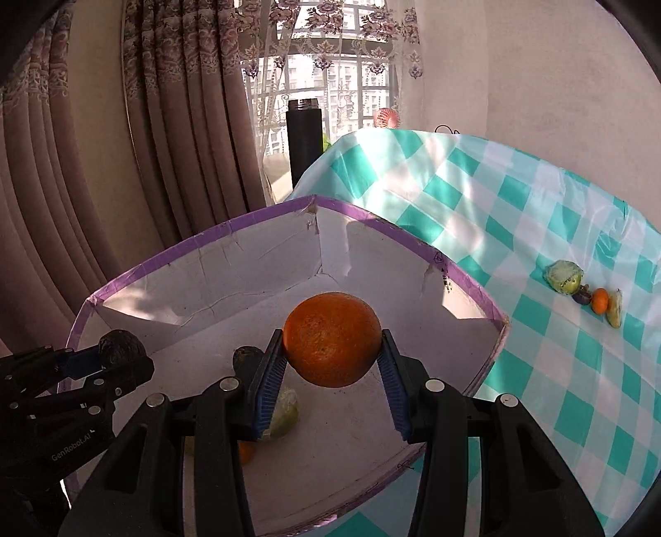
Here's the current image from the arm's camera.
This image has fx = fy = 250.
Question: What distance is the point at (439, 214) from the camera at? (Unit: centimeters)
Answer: 32.6 cm

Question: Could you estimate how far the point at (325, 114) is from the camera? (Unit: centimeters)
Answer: 97.3 cm

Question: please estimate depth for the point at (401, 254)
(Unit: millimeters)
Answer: 220 mm

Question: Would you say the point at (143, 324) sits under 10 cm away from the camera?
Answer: no

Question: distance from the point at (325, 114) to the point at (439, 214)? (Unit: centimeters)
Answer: 91.7 cm

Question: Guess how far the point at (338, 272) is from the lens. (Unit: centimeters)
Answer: 32.0 cm

